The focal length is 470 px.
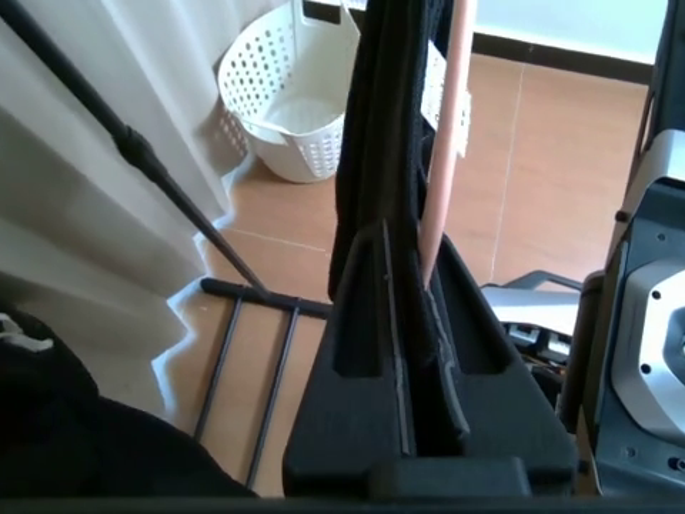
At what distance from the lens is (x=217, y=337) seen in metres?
1.324

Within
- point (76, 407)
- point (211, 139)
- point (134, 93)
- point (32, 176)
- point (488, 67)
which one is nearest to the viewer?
point (76, 407)

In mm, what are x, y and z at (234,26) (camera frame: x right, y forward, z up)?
(-276, 1215, 594)

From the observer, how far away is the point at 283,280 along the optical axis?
4.471 ft

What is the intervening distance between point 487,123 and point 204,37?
89.3 centimetres

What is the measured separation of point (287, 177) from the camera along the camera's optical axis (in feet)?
4.708

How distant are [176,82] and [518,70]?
111.8 cm

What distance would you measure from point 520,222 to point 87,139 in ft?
3.695

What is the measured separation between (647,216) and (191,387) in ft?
3.870

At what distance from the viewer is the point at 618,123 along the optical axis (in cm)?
145.2

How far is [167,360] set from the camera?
1.317 m

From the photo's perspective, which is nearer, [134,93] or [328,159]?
[134,93]

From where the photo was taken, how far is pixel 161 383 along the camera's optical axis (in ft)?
4.259

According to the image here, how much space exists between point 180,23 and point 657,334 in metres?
1.006

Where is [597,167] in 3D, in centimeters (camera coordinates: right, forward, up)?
(79.5, 141.4, 27.9)

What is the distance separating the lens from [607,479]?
1.085 feet

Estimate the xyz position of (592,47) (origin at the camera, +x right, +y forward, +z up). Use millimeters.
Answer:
(793, 1433, 663)

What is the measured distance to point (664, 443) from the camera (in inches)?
13.44

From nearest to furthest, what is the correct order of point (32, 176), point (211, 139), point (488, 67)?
point (32, 176), point (211, 139), point (488, 67)

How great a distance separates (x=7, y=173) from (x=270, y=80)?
35.43 inches

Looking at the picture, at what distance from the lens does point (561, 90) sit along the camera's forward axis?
151.3cm

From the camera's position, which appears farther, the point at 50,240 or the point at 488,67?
the point at 488,67

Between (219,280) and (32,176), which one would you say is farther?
(219,280)
